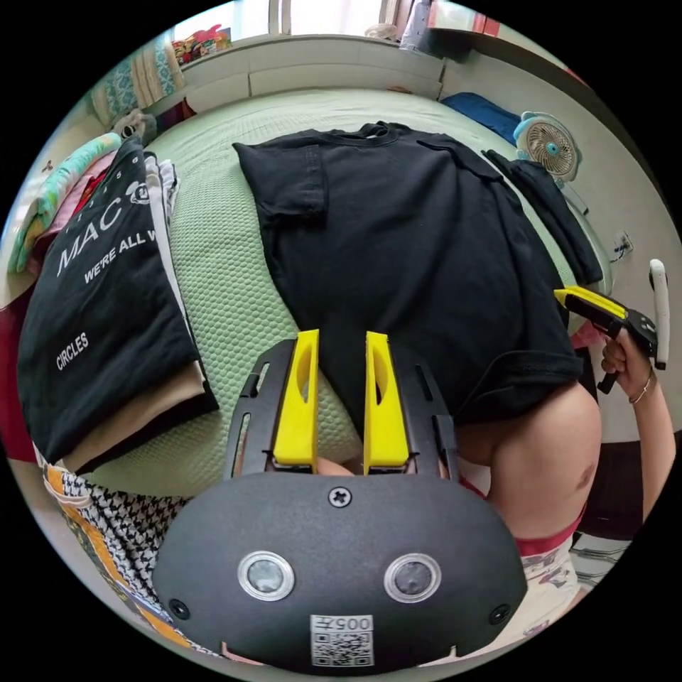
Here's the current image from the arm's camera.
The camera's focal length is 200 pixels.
Q: How far back from the lens is the spot at pixel [463, 267]? A rough figure will do.
A: 180 mm.
Q: How far back from the lens is the spot at pixel [375, 462]? A rough figure will do.
A: 62 mm.
Q: How far back from the lens is the spot at pixel [374, 321]? A rough figure will do.
A: 166 mm.
Q: How far back from the lens is the spot at pixel [356, 398]? A rough figure will do.
A: 157 mm.
Q: How far back from the lens is the spot at pixel [406, 275]? A rough figure will do.
A: 174 mm.
Q: How far back from the lens is the spot at pixel [423, 285]? A rough figure will do.
A: 173 mm.
Q: How far is the spot at pixel [375, 462] from the spot at pixel [463, 267]? A rough figure will do.
A: 208 mm.
